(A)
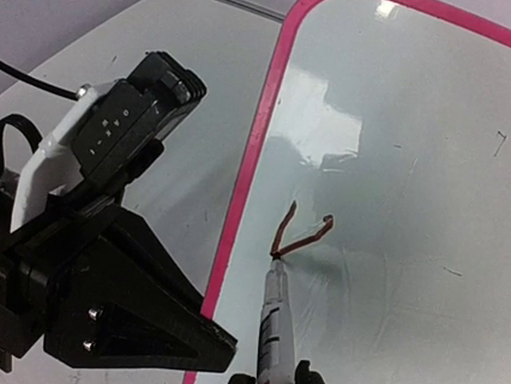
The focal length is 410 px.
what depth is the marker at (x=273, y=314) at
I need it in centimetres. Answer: About 11.9 cm.
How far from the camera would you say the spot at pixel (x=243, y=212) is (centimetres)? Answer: About 15.7 cm.
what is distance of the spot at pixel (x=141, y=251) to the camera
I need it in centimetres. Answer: About 18.0 cm.
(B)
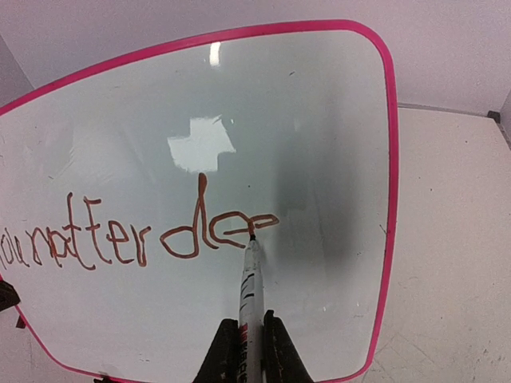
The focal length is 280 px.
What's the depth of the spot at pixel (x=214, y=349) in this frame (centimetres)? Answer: About 7.4 cm.
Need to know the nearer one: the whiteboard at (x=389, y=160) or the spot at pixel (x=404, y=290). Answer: The whiteboard at (x=389, y=160).
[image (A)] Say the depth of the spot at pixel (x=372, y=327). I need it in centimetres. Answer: About 15.5 cm.
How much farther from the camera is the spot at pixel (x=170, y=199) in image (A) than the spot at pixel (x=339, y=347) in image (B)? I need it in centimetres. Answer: 19.2 cm.
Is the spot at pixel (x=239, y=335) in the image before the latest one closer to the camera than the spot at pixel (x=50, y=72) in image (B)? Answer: Yes.
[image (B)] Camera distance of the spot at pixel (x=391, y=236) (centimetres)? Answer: About 15.4 cm.
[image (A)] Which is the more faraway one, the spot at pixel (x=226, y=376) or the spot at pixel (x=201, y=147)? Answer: The spot at pixel (x=201, y=147).
